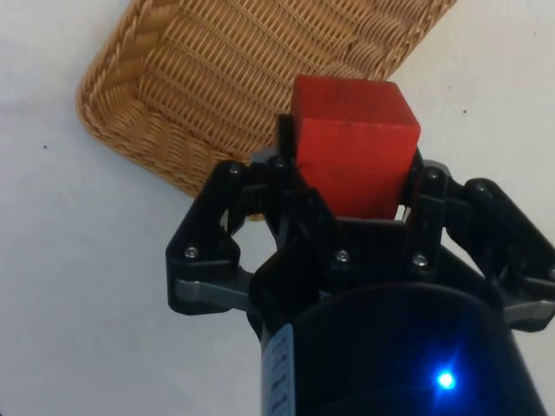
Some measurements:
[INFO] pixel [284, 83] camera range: 46 centimetres
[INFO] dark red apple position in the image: No dark red apple in this image
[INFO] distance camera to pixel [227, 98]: 46 centimetres
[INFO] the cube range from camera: 19 centimetres
